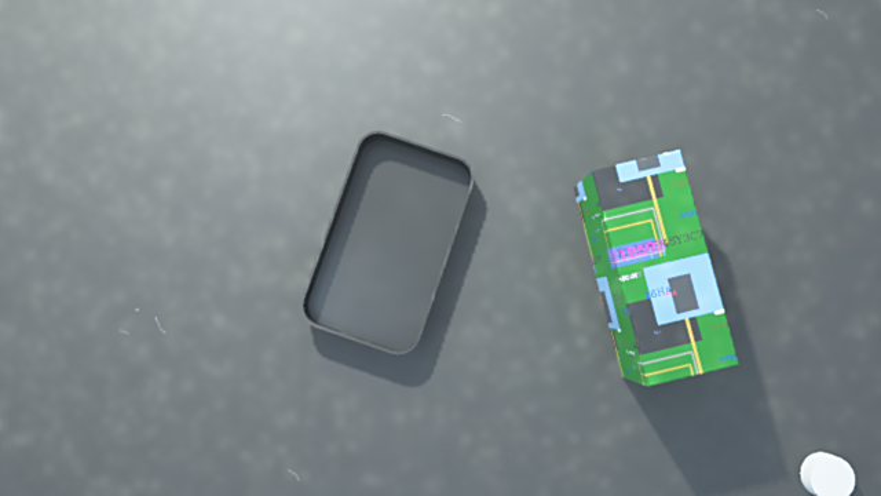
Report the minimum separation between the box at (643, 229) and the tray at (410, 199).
3 in
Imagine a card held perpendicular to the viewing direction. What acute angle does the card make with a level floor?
5 deg
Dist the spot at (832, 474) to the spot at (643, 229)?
8 in
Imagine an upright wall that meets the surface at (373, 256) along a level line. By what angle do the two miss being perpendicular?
0 deg
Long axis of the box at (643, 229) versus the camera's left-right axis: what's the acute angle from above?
77 deg
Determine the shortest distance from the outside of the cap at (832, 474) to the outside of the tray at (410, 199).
10 in
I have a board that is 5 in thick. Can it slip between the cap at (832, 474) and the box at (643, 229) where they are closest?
No
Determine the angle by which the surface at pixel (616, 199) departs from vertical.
90 deg
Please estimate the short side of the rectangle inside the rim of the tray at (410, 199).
3 in
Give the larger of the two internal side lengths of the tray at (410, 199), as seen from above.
5 in
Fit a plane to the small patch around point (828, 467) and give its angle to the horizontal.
0 deg
